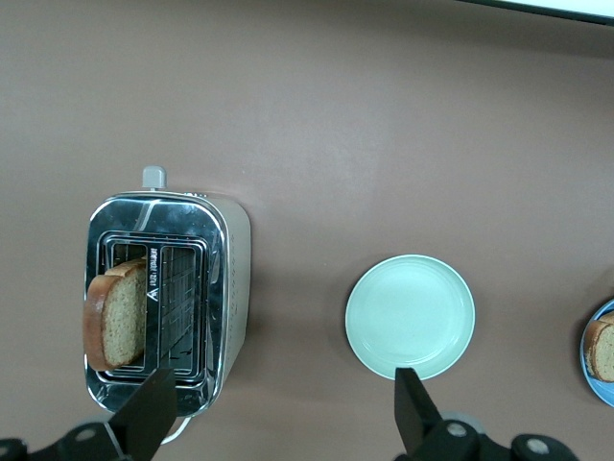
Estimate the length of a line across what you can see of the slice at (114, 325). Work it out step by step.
True size ~ 10.2 cm
Edge pixels: (114, 267), (114, 368)
Apparent size = 368 - 267 = 101 px
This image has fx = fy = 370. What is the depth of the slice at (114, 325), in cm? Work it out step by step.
Depth = focal length * true size / apparent size = 370 * 10.2 / 101 = 37.4 cm
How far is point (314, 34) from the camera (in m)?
0.55
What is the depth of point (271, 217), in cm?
57.2
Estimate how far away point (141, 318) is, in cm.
42.2
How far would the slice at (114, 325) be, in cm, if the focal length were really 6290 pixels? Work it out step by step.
Depth = focal length * true size / apparent size = 6290 * 10.2 / 101 = 635.2 cm
